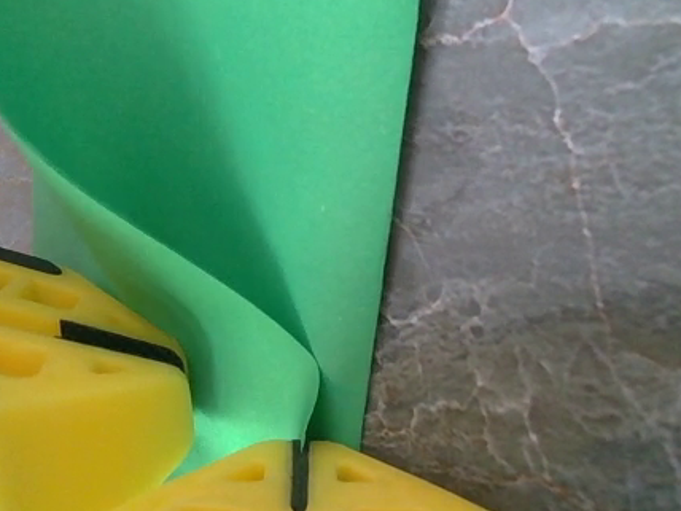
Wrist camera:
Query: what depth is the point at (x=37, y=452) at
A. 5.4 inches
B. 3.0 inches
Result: B. 3.0 inches
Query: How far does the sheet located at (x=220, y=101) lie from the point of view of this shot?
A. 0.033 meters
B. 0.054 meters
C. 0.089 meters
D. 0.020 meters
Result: C. 0.089 meters
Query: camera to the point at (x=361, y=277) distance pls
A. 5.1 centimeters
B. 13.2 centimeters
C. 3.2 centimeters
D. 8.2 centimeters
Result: D. 8.2 centimeters
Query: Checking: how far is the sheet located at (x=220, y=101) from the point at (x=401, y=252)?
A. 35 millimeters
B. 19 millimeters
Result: A. 35 millimeters
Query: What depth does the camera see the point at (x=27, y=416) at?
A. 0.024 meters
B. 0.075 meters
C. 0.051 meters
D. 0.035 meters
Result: B. 0.075 meters
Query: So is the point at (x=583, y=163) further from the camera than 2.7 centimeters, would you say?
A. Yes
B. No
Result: A. Yes
